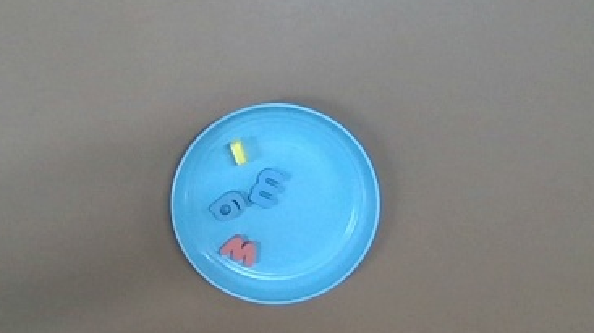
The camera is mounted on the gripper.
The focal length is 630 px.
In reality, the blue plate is 19.7 cm wide.
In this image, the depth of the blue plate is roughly 61.0 cm.
